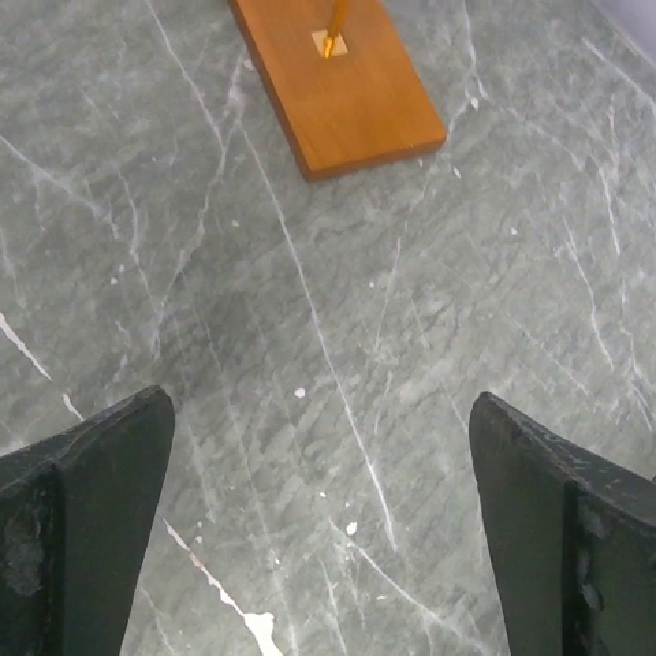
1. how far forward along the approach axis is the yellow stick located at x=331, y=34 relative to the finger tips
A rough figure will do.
About 15 in, forward only.
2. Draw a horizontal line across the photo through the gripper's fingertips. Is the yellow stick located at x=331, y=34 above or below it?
The yellow stick located at x=331, y=34 appears above the gripper's fingertips in the photo.
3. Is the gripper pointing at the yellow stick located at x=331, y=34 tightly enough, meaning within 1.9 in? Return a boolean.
false
